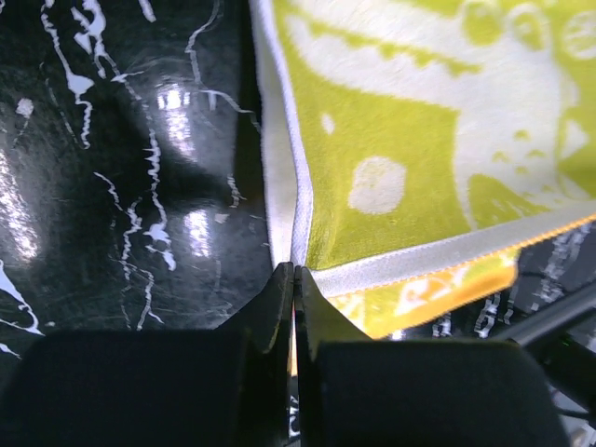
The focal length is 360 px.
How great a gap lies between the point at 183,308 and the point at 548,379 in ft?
1.500

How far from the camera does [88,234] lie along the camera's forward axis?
0.160 m

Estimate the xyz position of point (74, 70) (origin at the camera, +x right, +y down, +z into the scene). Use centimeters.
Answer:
(-8.5, -5.9, 13.6)

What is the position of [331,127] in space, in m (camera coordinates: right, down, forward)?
(0.016, -0.049, 0.178)

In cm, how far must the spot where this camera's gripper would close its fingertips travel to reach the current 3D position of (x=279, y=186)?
6.3

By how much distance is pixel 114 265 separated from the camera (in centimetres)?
17.0

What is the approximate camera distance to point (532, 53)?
0.226m

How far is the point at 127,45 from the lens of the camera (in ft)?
0.462

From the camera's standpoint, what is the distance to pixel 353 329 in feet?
0.271

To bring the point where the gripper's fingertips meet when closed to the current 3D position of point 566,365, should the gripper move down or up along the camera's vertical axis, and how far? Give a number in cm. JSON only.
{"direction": "down", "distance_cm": 14.3}

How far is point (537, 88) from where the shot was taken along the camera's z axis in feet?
0.767

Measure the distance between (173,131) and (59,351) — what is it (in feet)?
0.468

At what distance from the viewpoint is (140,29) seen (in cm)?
14.1

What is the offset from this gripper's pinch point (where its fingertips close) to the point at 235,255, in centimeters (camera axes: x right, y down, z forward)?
(-3.3, -0.4, 5.0)

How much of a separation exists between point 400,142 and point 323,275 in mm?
92

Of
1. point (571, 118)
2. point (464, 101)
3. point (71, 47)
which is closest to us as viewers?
point (71, 47)

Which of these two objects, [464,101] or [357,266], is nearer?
[357,266]

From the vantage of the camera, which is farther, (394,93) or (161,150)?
(394,93)

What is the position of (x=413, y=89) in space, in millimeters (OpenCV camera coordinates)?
(64, -76, 201)

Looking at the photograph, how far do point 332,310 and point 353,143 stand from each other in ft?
0.367

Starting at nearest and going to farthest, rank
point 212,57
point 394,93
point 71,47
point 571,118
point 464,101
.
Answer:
1. point 71,47
2. point 212,57
3. point 394,93
4. point 464,101
5. point 571,118

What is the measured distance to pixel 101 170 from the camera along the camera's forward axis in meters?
0.153

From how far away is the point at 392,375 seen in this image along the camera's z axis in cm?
3.2

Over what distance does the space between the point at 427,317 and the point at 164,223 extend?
22.7 centimetres

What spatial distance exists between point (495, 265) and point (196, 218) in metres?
0.267

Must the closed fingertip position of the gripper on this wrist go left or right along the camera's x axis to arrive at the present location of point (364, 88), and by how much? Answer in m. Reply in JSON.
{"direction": "right", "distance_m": 0.035}
